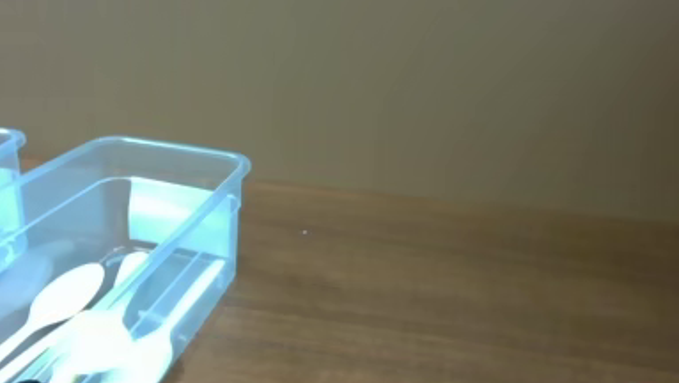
[request] Compared with the surface at (433, 176), is the surface at (156, 190) closer to the camera?
[reply] yes
[request] Say the depth of the surface at (546, 359). Use inches.
[reply] 15.9 inches
[request] please estimate depth for the surface at (495, 344)
Use inches.
[reply] 16.3 inches
[request] Estimate how far from the lens the surface at (481, 68) is. Use inches.
[reply] 22.3 inches
[request] Is it the surface at (163, 339) or the surface at (486, 277) that's closer to the camera?
[reply] the surface at (163, 339)
